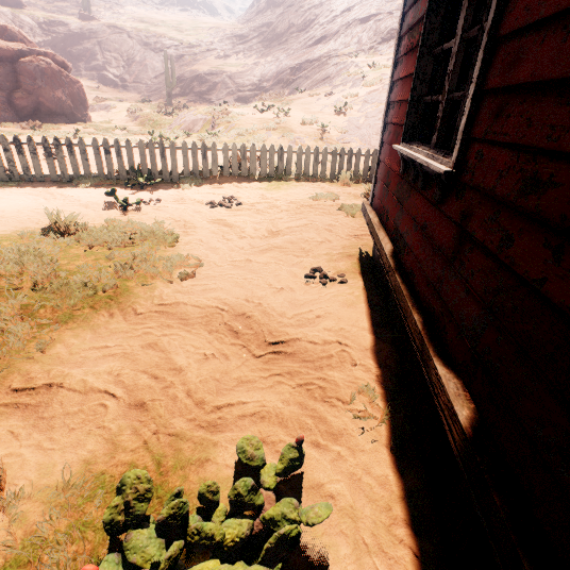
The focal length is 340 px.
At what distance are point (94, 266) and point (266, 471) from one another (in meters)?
3.68

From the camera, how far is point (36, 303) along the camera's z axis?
3660 millimetres

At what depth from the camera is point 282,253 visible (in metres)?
5.19

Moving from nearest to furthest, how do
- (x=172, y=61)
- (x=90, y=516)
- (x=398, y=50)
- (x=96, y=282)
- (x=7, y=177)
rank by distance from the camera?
(x=90, y=516) → (x=398, y=50) → (x=96, y=282) → (x=7, y=177) → (x=172, y=61)

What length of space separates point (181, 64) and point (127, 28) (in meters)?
11.3

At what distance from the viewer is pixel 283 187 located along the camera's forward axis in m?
8.65

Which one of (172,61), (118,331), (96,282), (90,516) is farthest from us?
(172,61)

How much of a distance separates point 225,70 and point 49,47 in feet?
77.3

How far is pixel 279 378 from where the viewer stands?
290 cm

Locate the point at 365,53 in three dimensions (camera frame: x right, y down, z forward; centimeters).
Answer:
(752, -2154, 3036)

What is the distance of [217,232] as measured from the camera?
600 centimetres

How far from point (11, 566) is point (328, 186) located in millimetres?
8415

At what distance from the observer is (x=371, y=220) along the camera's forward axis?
12.5ft

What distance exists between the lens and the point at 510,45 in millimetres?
1375

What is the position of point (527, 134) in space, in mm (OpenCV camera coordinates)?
(911, -564, 1197)

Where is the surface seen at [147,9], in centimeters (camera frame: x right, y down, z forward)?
(-2538, -5131, 6275)

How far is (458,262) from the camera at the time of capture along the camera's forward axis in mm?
1703

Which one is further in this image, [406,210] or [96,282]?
[96,282]

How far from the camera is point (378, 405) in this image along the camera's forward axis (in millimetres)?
2626

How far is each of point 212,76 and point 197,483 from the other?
4593 centimetres

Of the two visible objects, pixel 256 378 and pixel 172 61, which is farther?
pixel 172 61

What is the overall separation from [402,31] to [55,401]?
4682mm

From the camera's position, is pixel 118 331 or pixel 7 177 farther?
pixel 7 177
